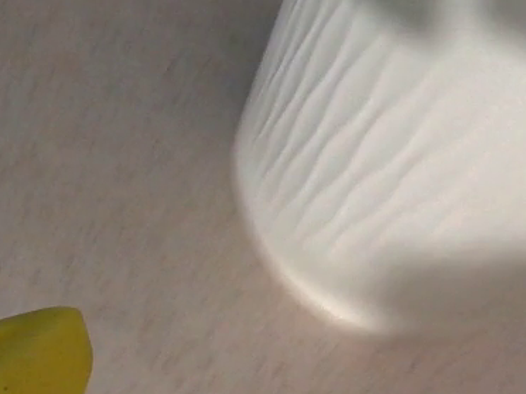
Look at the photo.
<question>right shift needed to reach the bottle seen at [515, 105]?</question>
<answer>yes</answer>
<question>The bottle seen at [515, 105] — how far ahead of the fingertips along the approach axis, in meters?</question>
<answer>~0.080 m</answer>
